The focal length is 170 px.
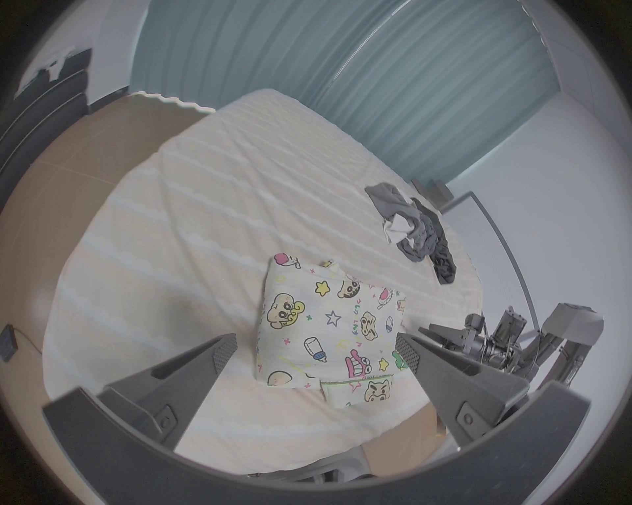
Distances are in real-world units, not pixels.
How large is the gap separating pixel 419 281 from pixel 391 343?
35.9 centimetres

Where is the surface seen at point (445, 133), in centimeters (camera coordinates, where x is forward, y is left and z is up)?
(115.1, -121.7, 112.3)

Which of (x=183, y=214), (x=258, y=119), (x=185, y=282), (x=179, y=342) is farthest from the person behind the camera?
(x=258, y=119)

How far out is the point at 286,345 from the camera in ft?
0.610

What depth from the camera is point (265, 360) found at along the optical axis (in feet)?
0.557

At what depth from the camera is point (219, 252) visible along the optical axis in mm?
232

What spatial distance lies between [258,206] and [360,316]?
273 millimetres

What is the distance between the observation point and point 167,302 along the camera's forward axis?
0.160 metres

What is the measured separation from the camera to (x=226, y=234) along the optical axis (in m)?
0.251

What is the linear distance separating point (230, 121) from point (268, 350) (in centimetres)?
59.3

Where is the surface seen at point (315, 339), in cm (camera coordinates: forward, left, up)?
(20.8, 0.0, -11.4)

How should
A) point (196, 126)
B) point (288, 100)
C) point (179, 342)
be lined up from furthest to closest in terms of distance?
point (288, 100), point (196, 126), point (179, 342)

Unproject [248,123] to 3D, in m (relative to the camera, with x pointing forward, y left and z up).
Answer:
(0.447, 0.217, 0.418)

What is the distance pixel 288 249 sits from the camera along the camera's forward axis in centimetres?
30.5

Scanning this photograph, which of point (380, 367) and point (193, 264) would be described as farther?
point (380, 367)

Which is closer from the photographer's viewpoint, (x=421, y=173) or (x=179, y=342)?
(x=179, y=342)

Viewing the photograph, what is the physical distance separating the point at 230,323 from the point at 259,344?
0.049m

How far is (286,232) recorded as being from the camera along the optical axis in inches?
12.64

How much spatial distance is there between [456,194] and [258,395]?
7.510ft

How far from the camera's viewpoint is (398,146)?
133.0 centimetres

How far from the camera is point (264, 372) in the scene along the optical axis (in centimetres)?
16.3

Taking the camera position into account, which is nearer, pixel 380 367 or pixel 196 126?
pixel 380 367

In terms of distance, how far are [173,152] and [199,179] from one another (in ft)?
0.348
